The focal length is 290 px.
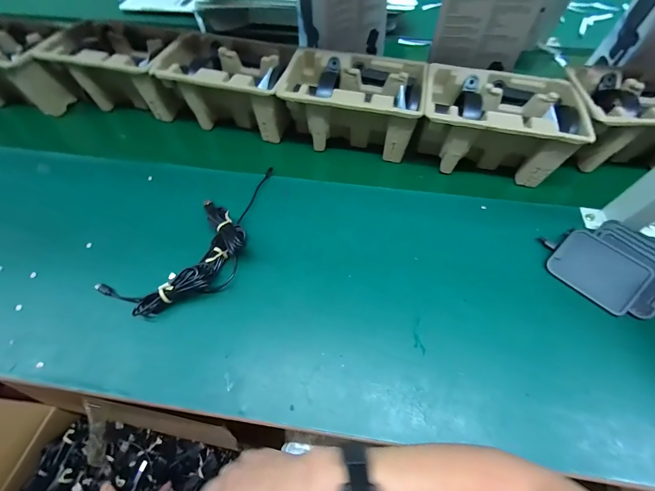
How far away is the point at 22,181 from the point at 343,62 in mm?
572

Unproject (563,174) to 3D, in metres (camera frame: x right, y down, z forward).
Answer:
(0.418, -0.125, 0.522)

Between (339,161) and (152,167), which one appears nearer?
(339,161)

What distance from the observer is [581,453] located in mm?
293

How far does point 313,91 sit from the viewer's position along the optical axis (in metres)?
0.465

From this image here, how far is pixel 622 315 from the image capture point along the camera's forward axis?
0.366 meters

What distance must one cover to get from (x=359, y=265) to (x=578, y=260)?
0.957 ft

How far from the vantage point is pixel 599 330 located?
36.2cm

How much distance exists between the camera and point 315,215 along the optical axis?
440mm

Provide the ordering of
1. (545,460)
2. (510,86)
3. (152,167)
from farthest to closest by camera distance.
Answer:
1. (152,167)
2. (510,86)
3. (545,460)

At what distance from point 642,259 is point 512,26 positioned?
15.65 inches

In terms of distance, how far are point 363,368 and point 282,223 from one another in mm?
225

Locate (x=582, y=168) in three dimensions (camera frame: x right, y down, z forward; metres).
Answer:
(0.432, -0.130, 0.499)

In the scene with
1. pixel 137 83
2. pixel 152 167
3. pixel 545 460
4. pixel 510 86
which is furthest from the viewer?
pixel 152 167

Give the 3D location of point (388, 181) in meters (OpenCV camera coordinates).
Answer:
(0.111, -0.116, 0.533)

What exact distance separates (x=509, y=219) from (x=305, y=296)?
0.326 metres

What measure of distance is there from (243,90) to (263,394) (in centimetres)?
43.0

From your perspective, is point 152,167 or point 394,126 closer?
point 394,126

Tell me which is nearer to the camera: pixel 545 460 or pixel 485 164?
pixel 545 460

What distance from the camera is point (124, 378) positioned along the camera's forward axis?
34.5 cm

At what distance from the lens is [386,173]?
1.749 feet

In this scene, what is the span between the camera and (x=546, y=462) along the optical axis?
0.946 feet

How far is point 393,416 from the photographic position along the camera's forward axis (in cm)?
31.1
